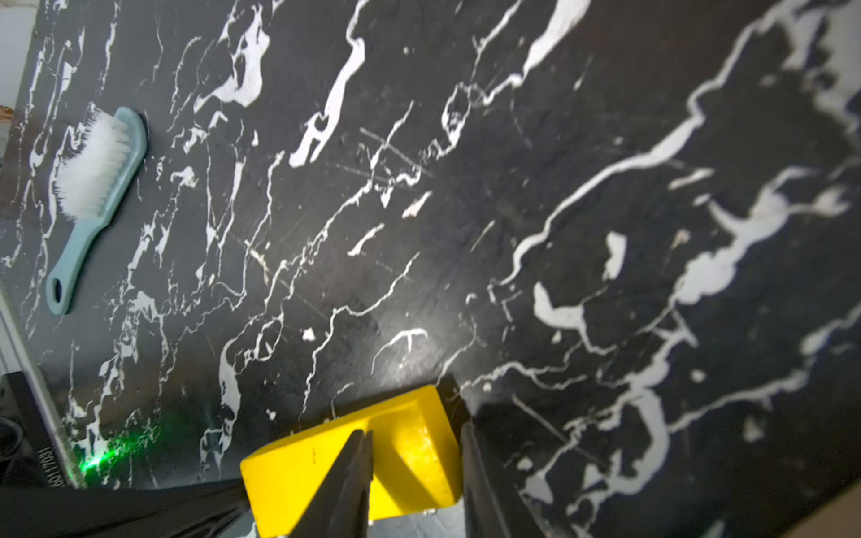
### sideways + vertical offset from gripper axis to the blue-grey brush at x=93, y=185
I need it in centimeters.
18.5 to the left, 5.3 up

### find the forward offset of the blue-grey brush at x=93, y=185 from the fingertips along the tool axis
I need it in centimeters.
10.8

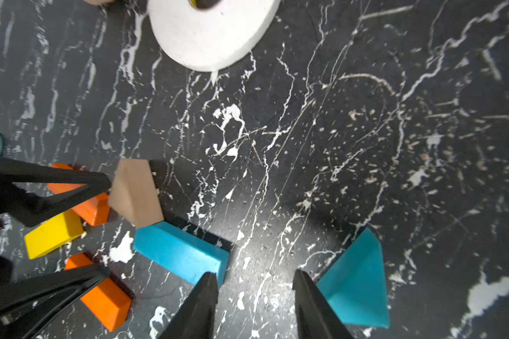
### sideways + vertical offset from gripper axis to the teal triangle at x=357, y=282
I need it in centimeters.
5.4 to the right, 0.8 down

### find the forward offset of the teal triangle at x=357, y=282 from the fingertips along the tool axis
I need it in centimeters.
0.5

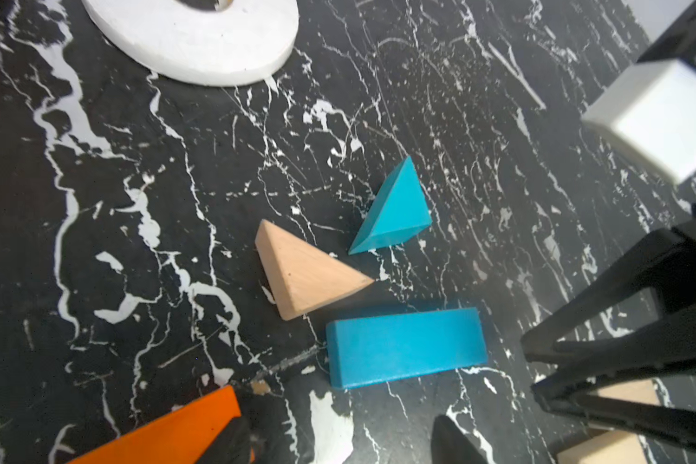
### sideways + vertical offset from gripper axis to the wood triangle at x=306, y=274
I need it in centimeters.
1.6 to the left, 2.1 up

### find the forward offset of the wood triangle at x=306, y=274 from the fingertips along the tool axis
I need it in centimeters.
5.5

